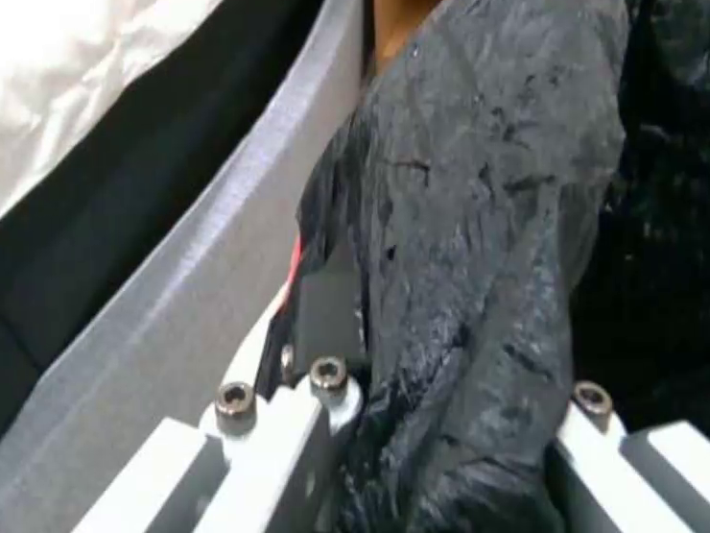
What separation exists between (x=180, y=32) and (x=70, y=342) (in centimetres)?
23.7

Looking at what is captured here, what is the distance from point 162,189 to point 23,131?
7.17 inches

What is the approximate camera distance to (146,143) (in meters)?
0.436

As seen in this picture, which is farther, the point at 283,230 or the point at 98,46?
the point at 283,230

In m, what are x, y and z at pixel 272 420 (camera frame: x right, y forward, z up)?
(-0.016, 0.090, -0.022)

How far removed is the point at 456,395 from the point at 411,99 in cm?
6.1

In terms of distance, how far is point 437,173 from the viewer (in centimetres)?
10.8

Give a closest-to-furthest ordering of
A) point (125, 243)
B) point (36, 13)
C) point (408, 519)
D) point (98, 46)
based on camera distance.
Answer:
point (408, 519) < point (36, 13) < point (98, 46) < point (125, 243)

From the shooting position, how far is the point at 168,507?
0.249ft

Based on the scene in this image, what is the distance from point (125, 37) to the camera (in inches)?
14.26

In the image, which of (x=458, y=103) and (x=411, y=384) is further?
(x=458, y=103)

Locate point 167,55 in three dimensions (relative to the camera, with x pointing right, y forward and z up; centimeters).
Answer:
(-17.5, 42.6, 14.8)

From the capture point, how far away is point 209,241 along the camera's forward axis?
491 millimetres

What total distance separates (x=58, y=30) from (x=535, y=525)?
337 mm

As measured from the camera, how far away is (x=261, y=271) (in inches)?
23.31

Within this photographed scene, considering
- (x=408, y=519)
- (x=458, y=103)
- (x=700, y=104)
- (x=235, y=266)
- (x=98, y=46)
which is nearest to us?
(x=408, y=519)

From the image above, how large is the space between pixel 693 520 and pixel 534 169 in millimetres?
54

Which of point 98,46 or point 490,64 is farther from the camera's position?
point 98,46

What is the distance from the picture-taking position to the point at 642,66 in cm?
15.0

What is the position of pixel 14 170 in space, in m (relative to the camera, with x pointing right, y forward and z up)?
(-0.225, 0.296, 0.048)

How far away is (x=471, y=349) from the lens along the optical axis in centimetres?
9.1

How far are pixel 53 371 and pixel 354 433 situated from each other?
39.8 centimetres

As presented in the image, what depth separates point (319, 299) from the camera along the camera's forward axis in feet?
0.378
